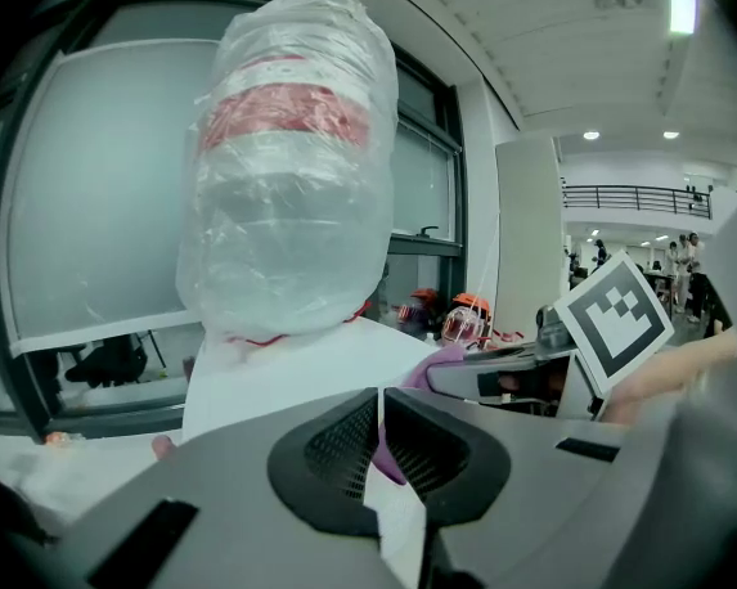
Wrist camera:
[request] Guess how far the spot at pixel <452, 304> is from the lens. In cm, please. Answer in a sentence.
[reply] The spot at pixel <452, 304> appears at a camera distance of 132.2 centimeters.
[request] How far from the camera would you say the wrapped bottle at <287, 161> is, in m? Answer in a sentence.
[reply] The estimated depth of the wrapped bottle at <287, 161> from the camera is 0.129 meters.
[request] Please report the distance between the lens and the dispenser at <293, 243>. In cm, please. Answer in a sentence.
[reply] The estimated depth of the dispenser at <293, 243> from the camera is 14.5 centimeters.
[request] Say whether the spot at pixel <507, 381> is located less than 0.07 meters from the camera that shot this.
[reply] Nope.
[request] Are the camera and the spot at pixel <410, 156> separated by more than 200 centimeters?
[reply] Nope.
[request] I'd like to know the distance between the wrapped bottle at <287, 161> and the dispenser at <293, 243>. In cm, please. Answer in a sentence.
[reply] The distance of the wrapped bottle at <287, 161> from the dispenser at <293, 243> is about 6.6 centimeters.
